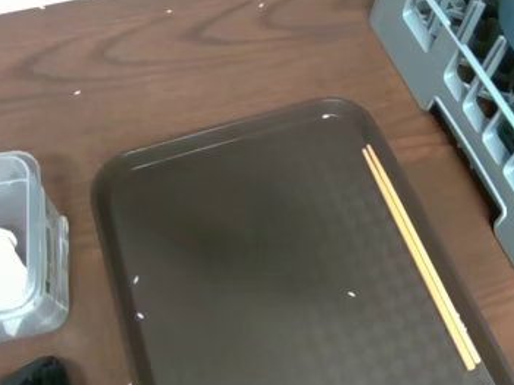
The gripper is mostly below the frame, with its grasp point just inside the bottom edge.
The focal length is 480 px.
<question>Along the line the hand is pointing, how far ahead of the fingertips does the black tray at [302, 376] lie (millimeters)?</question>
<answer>That'd be 230 mm.</answer>
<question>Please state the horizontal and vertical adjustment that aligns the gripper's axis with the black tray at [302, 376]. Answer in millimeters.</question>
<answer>Move 6 mm to the right and 233 mm down.</answer>
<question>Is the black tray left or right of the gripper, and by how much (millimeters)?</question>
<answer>Roughly 6 mm to the right.</answer>
